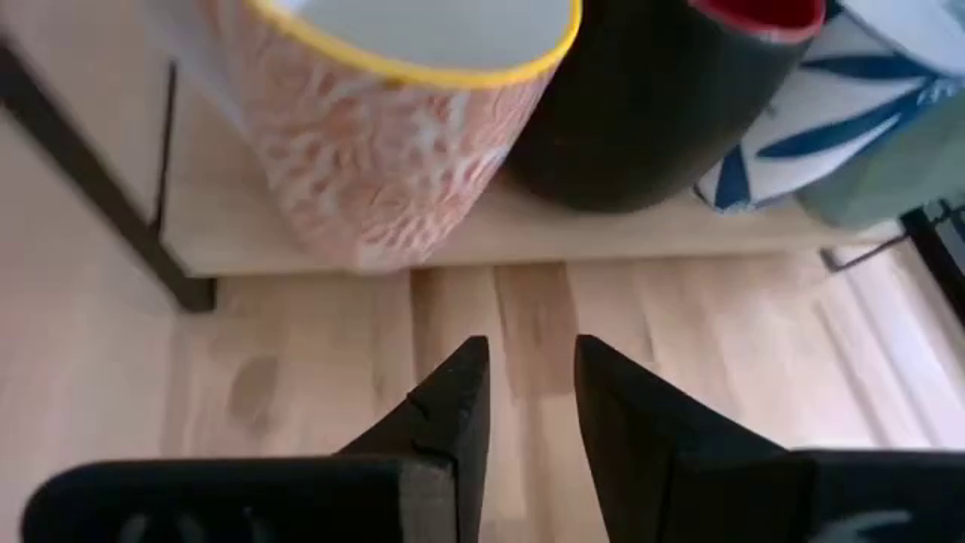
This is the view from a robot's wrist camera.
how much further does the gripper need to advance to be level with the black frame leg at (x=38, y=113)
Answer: 0.8 centimetres ahead.
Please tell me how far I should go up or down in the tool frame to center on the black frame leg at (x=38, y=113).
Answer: You'd move 5.1 centimetres up.
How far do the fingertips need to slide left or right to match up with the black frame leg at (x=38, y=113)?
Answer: It's 10.3 centimetres left.
